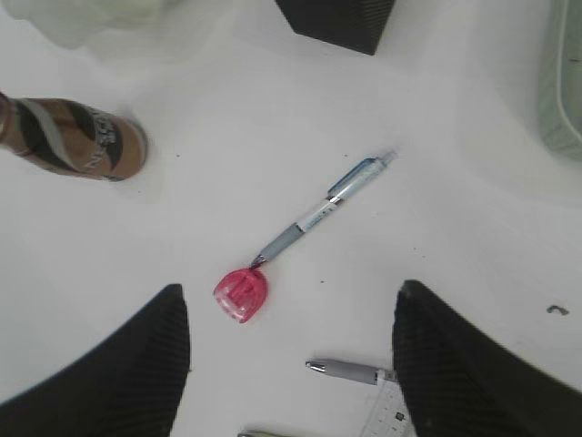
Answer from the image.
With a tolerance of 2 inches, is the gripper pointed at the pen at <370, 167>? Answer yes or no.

no

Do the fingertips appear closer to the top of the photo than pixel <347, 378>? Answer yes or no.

Yes.

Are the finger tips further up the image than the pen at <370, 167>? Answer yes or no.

No.

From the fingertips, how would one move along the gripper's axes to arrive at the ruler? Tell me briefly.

About 3.0 inches right, 8.3 inches down and 5.2 inches forward.

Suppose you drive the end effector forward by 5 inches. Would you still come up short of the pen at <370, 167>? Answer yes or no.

yes

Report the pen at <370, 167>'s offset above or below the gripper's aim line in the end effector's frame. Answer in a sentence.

The TCP, moving up or down in the tool frame to center on the pen at <370, 167>, needs to go 1.8 inches down.

